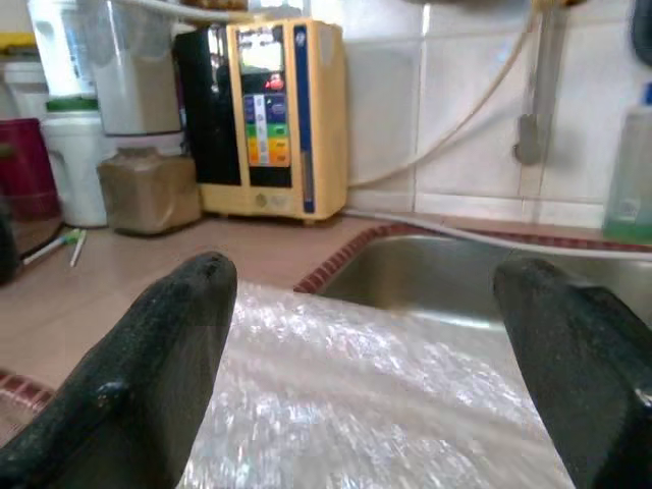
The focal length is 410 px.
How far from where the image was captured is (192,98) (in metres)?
0.604

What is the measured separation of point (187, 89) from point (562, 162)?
0.560 m

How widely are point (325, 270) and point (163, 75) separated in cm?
37.4

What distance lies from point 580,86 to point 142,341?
65.5cm

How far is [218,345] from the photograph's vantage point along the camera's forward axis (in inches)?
3.57

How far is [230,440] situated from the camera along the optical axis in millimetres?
213

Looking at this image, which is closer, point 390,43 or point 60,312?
point 60,312

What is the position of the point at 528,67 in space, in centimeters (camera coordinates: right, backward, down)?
(28.5, -56.1, -23.9)

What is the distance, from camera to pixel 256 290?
12.42 inches

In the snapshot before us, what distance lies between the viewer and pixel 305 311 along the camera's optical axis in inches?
11.50

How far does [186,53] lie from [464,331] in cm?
54.5

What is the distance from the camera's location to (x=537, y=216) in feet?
2.015

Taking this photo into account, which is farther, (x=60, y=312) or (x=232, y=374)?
(x=60, y=312)

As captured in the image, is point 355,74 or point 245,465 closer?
point 245,465

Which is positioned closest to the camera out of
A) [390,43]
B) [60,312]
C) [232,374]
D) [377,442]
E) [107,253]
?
[377,442]

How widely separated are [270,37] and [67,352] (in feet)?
1.423

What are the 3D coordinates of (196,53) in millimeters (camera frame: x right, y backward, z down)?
(-183, -580, -266)

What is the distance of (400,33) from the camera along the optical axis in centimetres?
62.3

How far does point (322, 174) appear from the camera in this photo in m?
0.567

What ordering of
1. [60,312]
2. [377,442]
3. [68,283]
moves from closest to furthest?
[377,442]
[60,312]
[68,283]

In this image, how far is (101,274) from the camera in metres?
0.469

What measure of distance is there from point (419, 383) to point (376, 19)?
586 mm

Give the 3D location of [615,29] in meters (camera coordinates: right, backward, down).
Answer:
(0.374, -0.516, -0.269)
